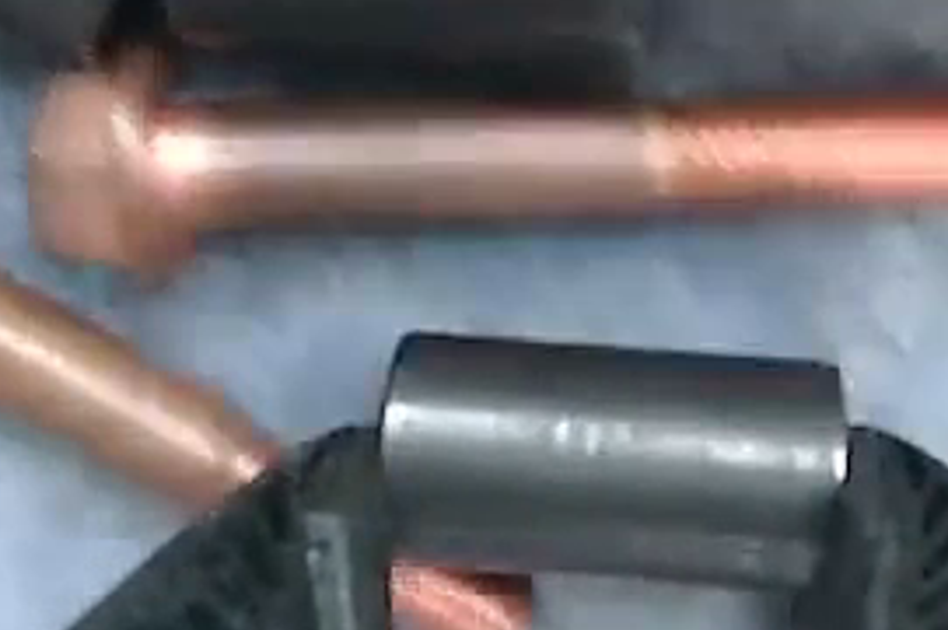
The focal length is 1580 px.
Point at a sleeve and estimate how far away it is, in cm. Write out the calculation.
Location: (606, 446)
Opposite edges: (380, 445), (844, 480)
Size in pixels = sqrt((844 - 380)^2 + (480 - 445)^2) = 465 px
Actual size ≈ 3.3 cm
Distance = focal length * actual size / size in pixels = 1580 * 3.3 / 465 = 11.2 cm
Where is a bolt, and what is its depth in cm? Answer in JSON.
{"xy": [543, 159], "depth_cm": 12.0}
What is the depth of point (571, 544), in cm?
11.5
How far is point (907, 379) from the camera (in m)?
0.136
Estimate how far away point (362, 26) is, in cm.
11.9
